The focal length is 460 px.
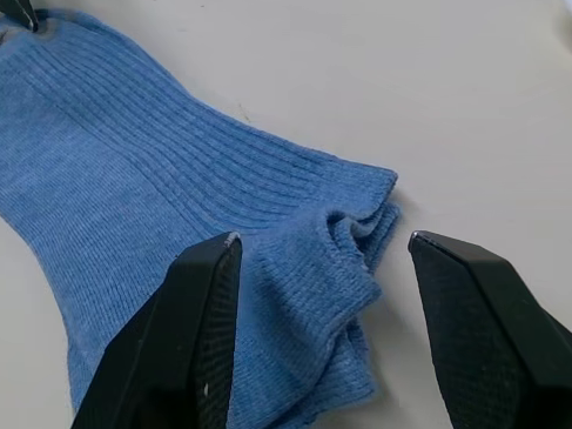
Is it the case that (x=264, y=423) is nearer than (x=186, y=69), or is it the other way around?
(x=264, y=423)

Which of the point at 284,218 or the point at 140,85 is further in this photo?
the point at 140,85

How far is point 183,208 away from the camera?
0.14m

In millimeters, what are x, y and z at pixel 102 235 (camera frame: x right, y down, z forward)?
(-57, 7, 142)

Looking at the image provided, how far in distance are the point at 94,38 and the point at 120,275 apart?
114 mm

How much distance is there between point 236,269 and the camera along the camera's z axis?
0.300 feet

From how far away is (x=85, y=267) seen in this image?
0.14m

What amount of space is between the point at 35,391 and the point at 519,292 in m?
0.13

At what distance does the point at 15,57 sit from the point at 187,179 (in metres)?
0.11

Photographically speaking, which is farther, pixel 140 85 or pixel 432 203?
pixel 140 85

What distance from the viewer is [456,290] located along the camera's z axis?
7.7cm

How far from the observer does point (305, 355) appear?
0.10 meters

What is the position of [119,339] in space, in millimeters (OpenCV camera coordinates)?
(-24, 18, 66)

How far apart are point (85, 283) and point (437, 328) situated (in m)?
0.10

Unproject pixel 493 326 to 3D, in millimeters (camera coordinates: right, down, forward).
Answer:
(29, 16, 65)

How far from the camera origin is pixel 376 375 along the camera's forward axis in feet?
0.36

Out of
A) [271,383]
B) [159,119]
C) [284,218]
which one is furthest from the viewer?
[159,119]

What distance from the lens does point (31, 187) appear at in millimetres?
159

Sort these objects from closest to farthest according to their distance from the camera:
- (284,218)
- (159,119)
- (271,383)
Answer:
(271,383) → (284,218) → (159,119)

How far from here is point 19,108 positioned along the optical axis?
178 mm

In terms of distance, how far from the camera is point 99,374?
6.2 centimetres

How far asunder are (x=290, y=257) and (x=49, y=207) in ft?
0.30

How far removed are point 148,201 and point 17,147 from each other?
64 mm
